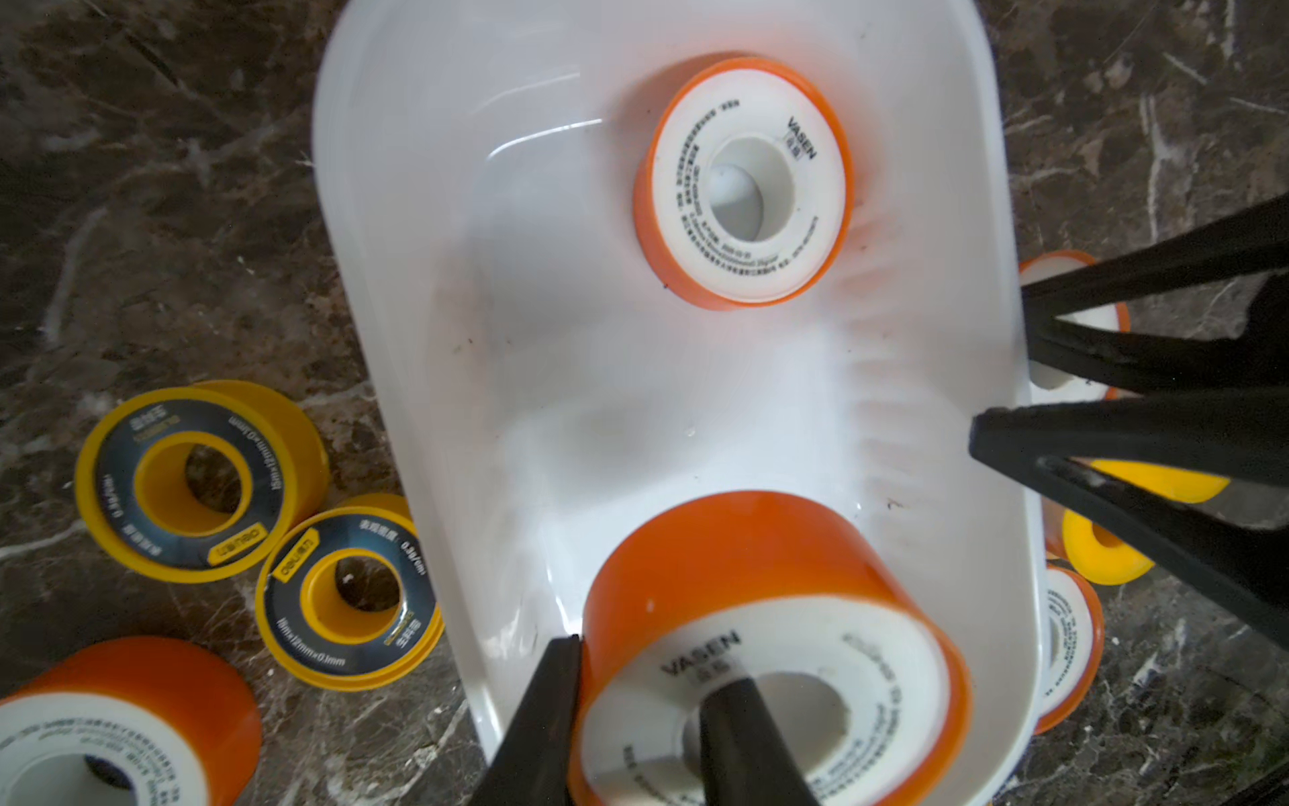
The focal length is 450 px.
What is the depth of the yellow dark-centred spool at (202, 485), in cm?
12.5
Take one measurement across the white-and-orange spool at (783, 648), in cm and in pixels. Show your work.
Physical size ≈ 6.4 cm
Opposite edges: (584, 648), (955, 648)
Size in the image = 955 − 584 = 371 px
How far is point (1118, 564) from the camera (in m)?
0.196
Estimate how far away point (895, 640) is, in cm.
7.4
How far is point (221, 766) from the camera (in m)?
0.136
